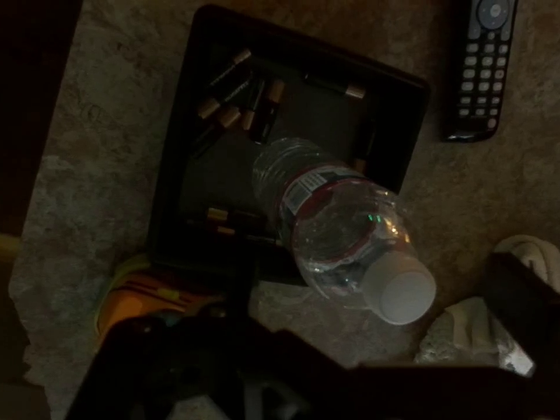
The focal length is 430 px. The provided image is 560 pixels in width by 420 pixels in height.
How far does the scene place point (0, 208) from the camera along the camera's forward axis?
782 millimetres

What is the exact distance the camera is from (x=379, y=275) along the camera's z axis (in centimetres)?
16.2

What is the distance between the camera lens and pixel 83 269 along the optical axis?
1.106ft

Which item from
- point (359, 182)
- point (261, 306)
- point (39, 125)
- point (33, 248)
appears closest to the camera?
point (359, 182)

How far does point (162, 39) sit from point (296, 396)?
11.08 inches

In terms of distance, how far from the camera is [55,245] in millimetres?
327

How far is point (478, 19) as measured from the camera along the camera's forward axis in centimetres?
31.8

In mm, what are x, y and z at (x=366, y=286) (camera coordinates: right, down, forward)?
(34, 30, 166)

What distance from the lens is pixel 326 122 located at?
1.101 feet

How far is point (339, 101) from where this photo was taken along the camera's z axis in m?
0.333

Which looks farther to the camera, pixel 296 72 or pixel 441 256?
pixel 441 256

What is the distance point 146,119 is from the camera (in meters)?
0.314

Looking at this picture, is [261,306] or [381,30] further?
[261,306]

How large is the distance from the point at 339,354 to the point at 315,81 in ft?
0.845

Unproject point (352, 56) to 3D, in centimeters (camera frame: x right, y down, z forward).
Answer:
(4.8, -10.0, 28.0)

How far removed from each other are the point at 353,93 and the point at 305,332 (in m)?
0.219

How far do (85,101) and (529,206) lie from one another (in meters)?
0.399

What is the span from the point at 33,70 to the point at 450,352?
0.753 meters

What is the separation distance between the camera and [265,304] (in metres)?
0.380

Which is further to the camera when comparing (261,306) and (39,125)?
(39,125)

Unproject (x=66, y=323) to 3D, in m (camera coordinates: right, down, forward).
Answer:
(-0.171, 0.091, 0.348)

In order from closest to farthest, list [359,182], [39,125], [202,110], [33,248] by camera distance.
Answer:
[359,182] < [202,110] < [33,248] < [39,125]

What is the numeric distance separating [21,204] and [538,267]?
2.656ft
